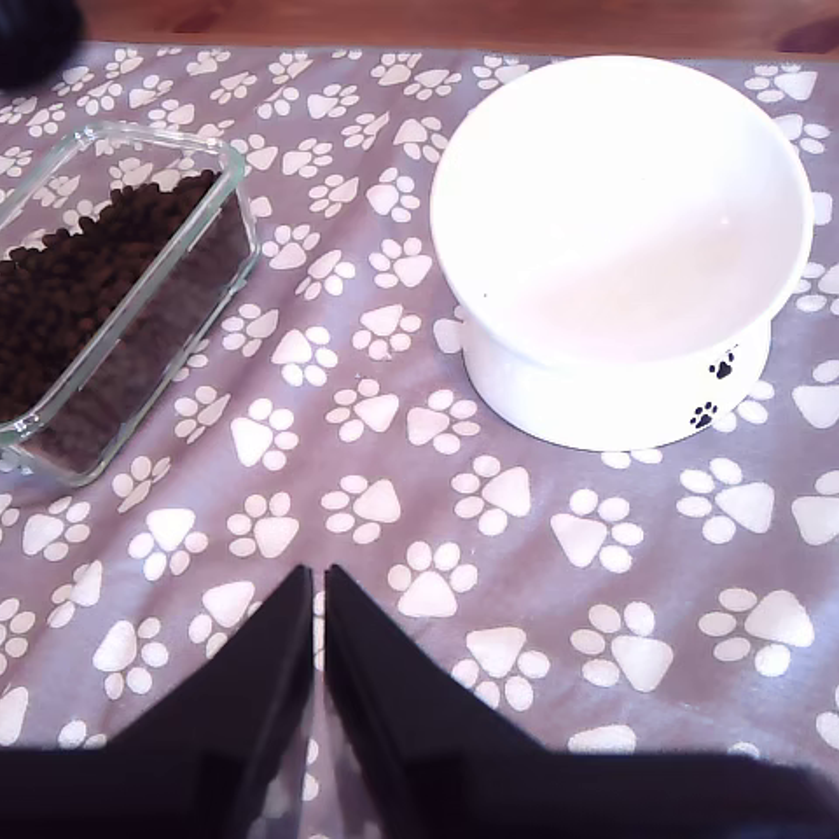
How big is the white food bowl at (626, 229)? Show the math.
True span: about 14.9 cm
Edge pixels: (581, 60), (679, 437)
Span in pixels = sqrt((679 - 581)^2 + (437 - 60)^2) = 390 px
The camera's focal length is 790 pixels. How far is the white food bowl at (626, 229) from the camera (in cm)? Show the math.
Distance = focal length * true span / span in pixels = 790 * 14.9 / 390 = 30.2 cm
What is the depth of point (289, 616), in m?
0.109
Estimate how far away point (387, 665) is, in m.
0.095
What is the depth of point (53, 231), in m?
0.447
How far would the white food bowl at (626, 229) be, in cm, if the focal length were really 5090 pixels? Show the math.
Distance = focal length * true span / span in pixels = 5090 * 14.9 / 390 = 194.5 cm
